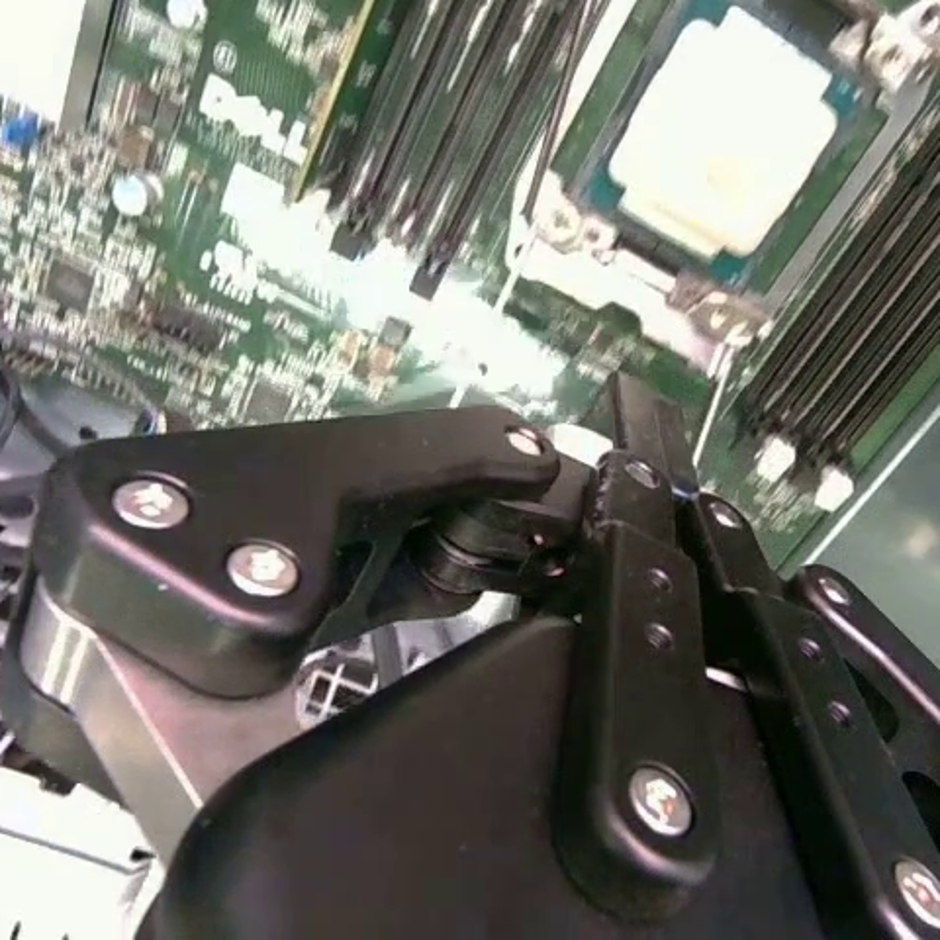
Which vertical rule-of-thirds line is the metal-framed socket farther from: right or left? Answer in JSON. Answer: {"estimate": "left"}
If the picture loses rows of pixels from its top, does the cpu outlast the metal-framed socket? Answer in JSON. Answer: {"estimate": "no"}
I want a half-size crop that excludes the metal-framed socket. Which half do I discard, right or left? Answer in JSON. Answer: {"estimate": "right"}
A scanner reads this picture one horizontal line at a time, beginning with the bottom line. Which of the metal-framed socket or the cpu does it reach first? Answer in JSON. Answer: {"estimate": "the metal-framed socket"}
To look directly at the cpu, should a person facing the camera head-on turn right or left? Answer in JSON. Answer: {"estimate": "left"}
